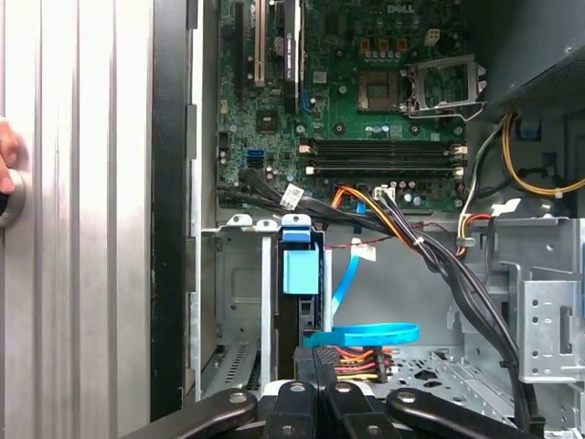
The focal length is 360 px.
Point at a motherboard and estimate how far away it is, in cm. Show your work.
Position in the image: (340, 89)
Edges: (220, 102), (465, 107)
Size in pixels = sqrt((465 - 220)**2 + (107 - 102)**2) = 245 px
True size ~ 23.5 cm
Depth = focal length * true size / size in pixels = 360 * 23.5 / 245 = 34.5 cm
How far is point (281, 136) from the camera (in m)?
0.360
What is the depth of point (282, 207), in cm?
29.8
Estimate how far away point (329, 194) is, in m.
0.358
